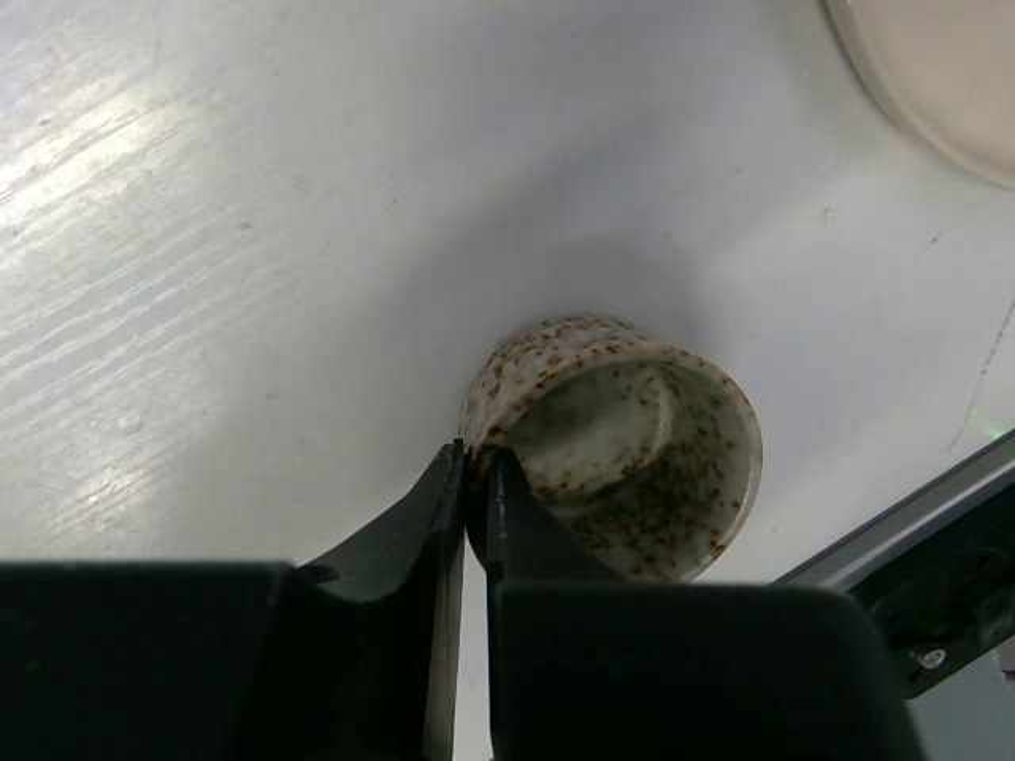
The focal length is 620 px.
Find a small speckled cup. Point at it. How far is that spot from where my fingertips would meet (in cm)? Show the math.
Where the fingertips would meet: at (480, 458), depth ≈ 14.9 cm
Small speckled cup: at (636, 439), depth ≈ 17.7 cm
Forward = object depth - fingertip depth = 17.7 - 14.9 = 2.8 cm
Right of the fingertips ≈ 4.3 cm
Down from the fingertips ≈ -0.2 cm
Straight-line distance = √(forward² + right² + down²) = √(2.8² + 4.3² + (-0.2)²) = 5.1 cm
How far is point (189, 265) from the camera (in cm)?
13.9
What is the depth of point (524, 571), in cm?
7.7
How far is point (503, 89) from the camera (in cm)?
14.1
